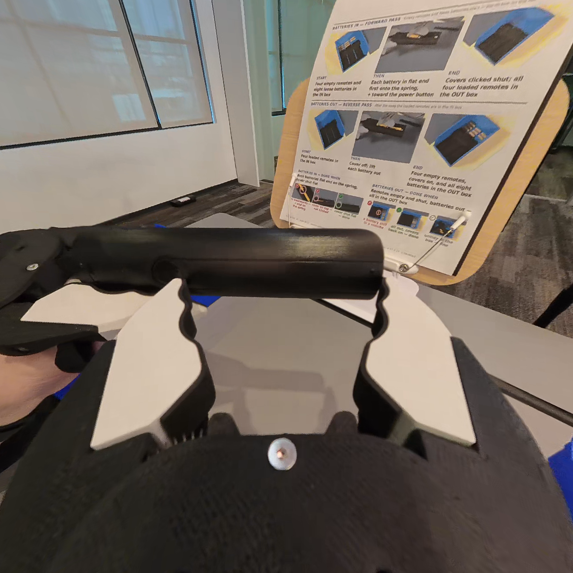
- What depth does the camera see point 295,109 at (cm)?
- ~38.9 centimeters
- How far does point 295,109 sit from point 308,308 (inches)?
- ~13.3 inches
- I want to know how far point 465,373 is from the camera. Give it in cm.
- ~7.2 centimeters
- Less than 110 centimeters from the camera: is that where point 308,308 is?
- Yes
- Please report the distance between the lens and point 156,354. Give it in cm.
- ~7.8 centimeters
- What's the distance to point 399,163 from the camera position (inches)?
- ~12.5 inches
